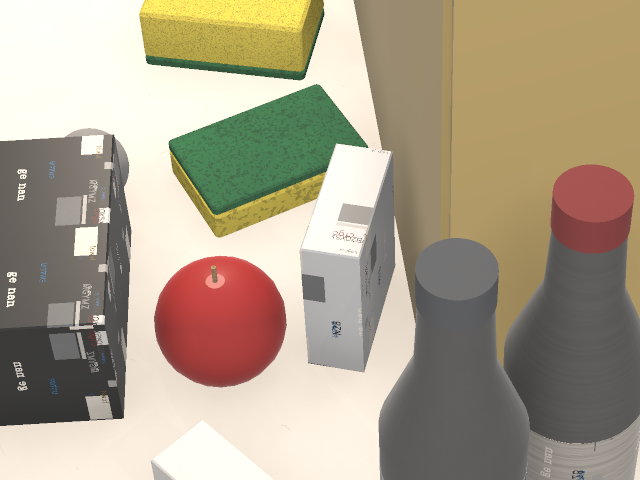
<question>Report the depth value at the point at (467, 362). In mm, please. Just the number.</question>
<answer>655</answer>
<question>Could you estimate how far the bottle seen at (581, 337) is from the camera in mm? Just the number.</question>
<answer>694</answer>
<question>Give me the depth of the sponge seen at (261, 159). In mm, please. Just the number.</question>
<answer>974</answer>
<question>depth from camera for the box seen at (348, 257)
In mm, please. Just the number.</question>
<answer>840</answer>
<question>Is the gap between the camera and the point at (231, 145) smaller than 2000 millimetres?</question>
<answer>yes</answer>
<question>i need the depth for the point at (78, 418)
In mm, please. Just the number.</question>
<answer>887</answer>
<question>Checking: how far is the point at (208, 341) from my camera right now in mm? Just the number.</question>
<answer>858</answer>
